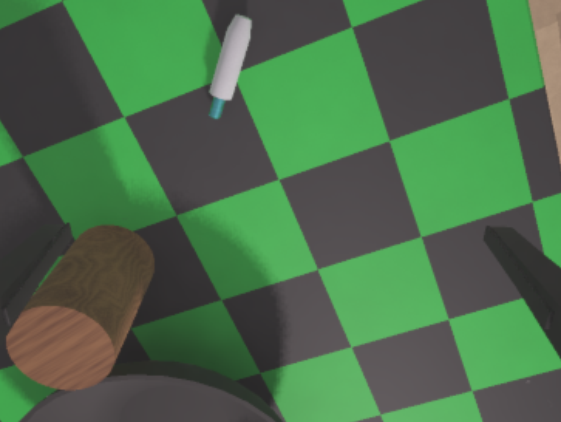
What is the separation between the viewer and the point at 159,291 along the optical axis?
0.875ft

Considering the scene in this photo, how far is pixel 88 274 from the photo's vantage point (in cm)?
21.1

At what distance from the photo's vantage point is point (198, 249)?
253 millimetres

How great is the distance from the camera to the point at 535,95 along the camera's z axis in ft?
0.691

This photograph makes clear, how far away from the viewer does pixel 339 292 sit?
0.871 feet

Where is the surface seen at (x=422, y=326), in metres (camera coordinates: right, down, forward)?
(0.079, 0.063, 0.276)

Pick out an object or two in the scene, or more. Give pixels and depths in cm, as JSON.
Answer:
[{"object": "cylinder", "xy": [82, 309], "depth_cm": 19.4}, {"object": "plug", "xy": [229, 64], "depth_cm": 19.5}]

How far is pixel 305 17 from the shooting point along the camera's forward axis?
0.195m

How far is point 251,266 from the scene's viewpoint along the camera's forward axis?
0.846 feet

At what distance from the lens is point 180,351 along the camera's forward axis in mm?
287

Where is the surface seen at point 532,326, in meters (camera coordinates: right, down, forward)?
(0.140, 0.063, 0.274)
